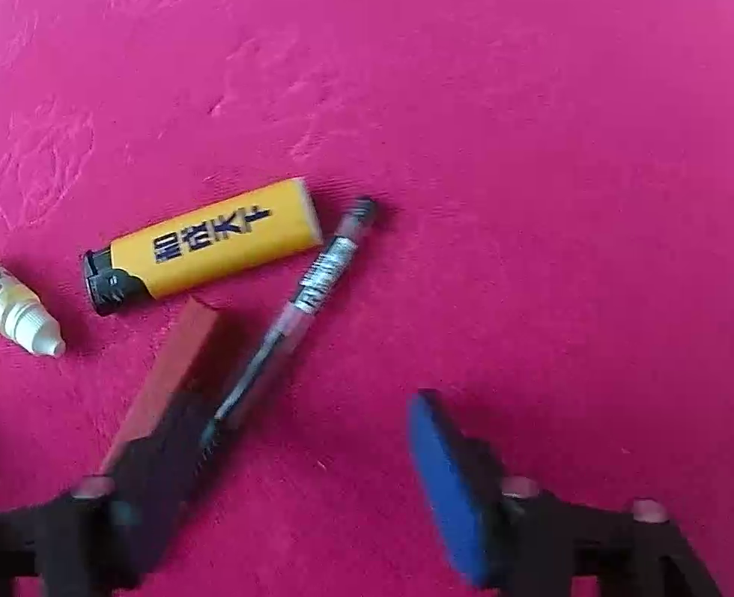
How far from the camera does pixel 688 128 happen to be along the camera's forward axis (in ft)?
0.490

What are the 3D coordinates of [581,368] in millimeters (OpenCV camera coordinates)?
(68, 22, 133)

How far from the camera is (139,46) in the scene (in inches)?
6.14

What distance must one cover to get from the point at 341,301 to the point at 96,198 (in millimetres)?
97

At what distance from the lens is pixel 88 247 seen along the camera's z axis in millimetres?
139

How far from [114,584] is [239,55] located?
6.79 inches

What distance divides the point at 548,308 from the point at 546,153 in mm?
54

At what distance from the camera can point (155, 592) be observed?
0.118 m

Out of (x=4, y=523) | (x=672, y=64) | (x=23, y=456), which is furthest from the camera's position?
(x=672, y=64)

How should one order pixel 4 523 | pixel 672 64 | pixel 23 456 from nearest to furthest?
pixel 4 523
pixel 23 456
pixel 672 64

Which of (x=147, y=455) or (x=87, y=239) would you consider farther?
(x=87, y=239)

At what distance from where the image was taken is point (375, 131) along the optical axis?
148 millimetres

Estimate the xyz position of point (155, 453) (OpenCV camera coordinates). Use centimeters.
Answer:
(-4.1, 3.2, 8.1)

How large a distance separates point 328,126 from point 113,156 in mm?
81

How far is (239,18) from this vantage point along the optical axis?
0.518 ft

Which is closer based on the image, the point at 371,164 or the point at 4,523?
the point at 4,523

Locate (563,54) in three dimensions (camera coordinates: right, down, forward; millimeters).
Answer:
(83, -96, 155)

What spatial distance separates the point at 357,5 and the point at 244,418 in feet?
0.523

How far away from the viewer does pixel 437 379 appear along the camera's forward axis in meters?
0.133

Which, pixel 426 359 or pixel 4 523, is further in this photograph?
pixel 426 359

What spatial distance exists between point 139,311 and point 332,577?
0.104 m

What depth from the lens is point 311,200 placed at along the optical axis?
0.143 meters

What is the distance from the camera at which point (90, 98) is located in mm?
151
